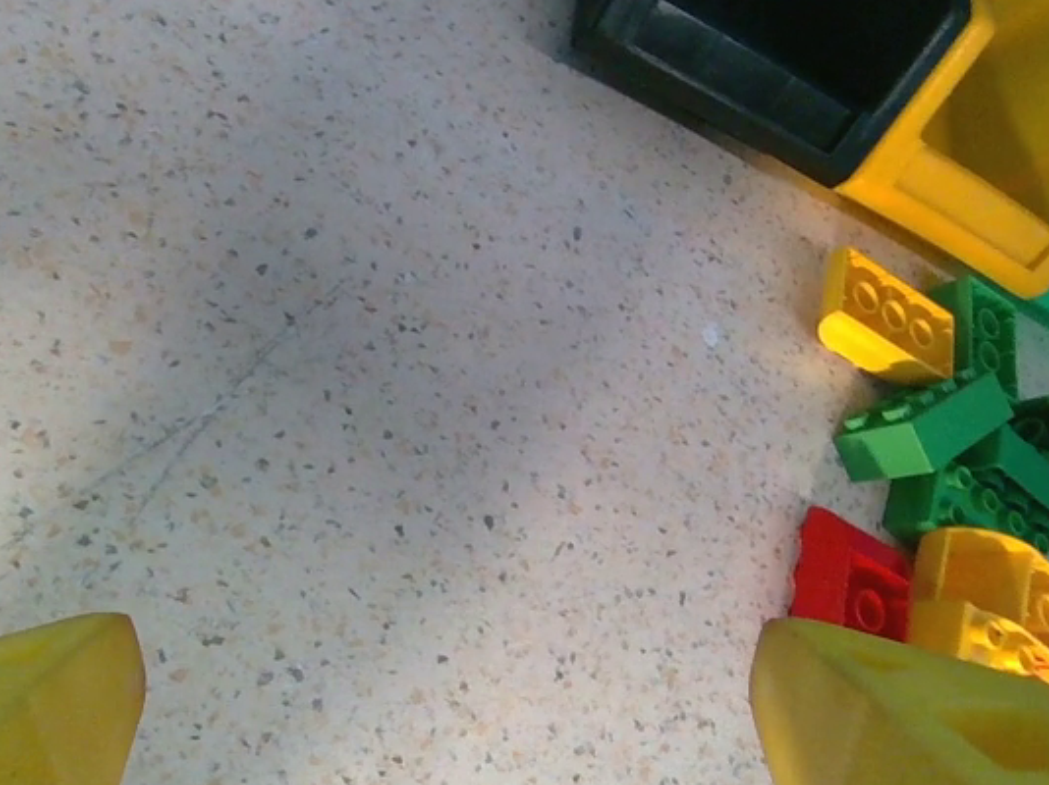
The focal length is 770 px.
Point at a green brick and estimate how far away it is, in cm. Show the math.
Position in the image: (920, 428)
Edge pixels: (907, 393), (941, 468)
Span in the image = sqrt((941 - 907)^2 + (468 - 393)^2) = 82 px
Physical span ≈ 3.0 cm
Depth = focal length * physical span / span in the image = 770 * 3.0 / 82 = 28.2 cm
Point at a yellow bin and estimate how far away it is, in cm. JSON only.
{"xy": [965, 171], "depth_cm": 29.4}
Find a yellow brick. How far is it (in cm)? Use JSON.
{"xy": [881, 324], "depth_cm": 28.8}
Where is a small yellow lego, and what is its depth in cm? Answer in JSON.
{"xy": [991, 570], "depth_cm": 26.1}
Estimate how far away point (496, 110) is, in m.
0.261
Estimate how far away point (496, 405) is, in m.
0.231
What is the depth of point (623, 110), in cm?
28.8
